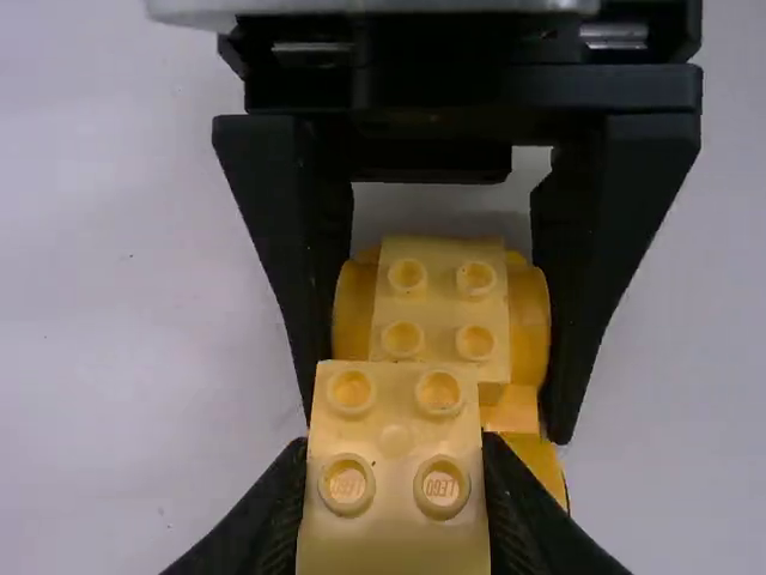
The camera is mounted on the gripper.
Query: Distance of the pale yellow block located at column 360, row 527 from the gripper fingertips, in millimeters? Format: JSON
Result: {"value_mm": 19}
